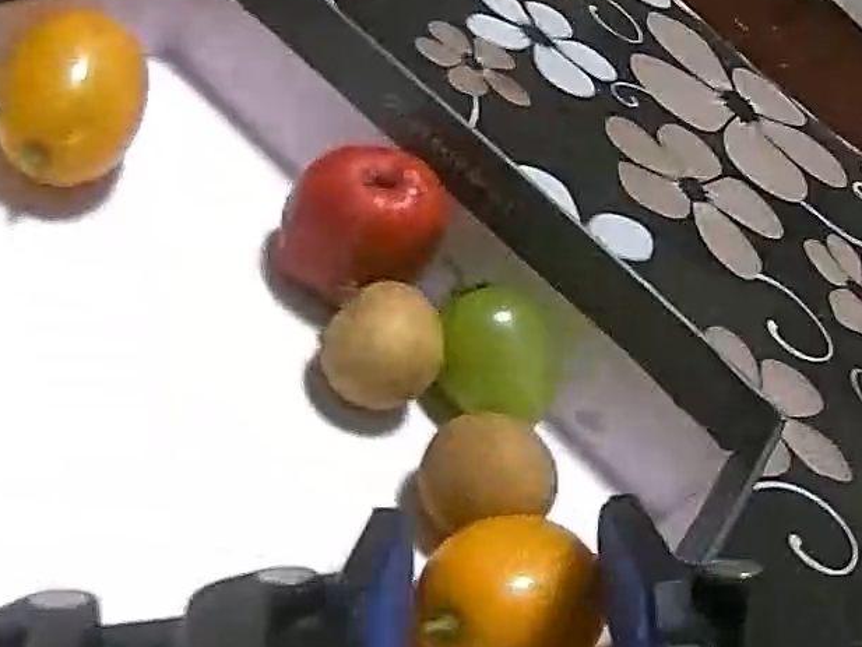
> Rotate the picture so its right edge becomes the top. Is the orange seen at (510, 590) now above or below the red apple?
above
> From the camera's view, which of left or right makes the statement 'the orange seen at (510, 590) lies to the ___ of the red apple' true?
right
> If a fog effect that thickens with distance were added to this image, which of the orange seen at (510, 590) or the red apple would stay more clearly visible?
the orange
